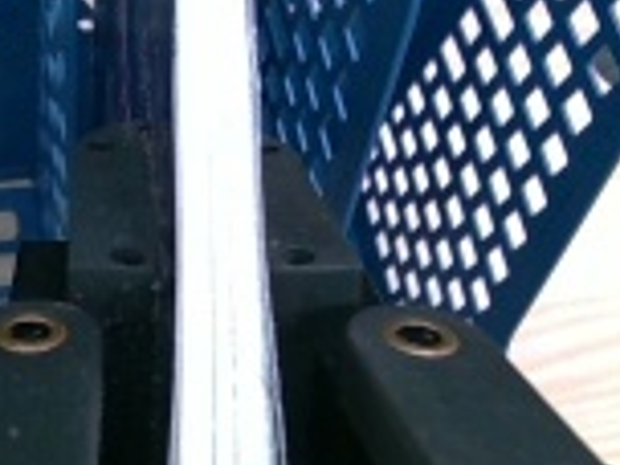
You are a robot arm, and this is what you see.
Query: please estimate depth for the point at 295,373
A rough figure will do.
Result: 3 inches or so.
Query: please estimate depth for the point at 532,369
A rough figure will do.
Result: 19 inches or so.
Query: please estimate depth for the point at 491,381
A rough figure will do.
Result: 3 inches or so.
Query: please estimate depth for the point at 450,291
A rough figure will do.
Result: 16 inches or so.
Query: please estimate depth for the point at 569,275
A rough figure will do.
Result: 20 inches or so.
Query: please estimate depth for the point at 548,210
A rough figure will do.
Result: 13 inches or so.
